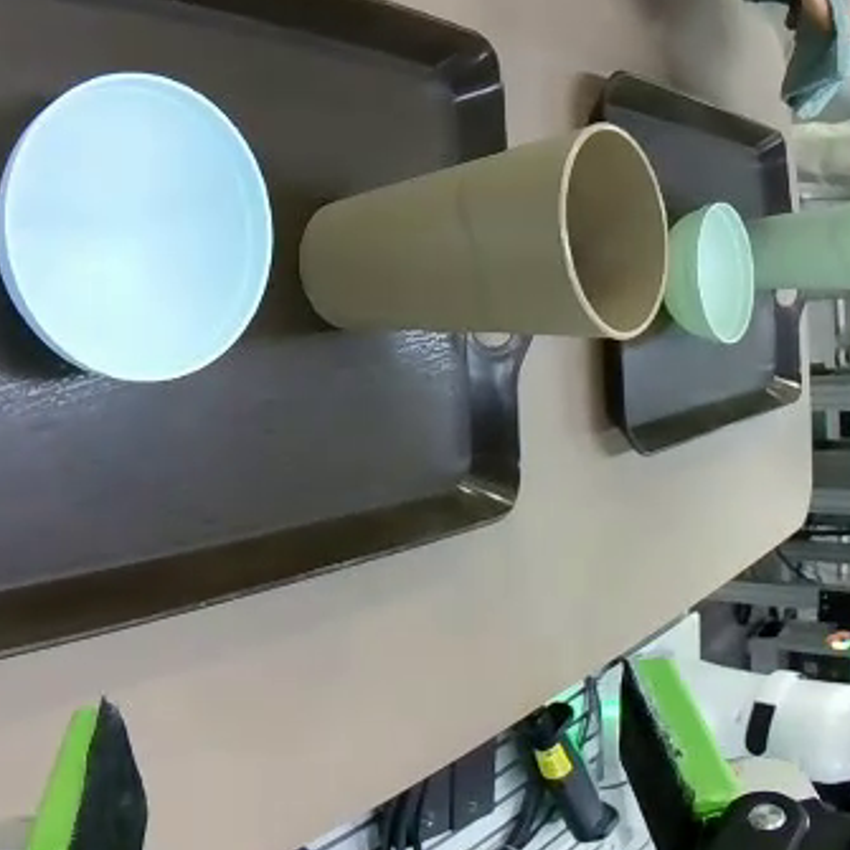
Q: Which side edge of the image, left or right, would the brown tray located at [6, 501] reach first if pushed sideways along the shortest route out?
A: left
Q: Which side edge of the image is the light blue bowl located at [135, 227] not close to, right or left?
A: right
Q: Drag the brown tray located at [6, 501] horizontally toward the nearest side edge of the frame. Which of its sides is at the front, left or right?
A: left
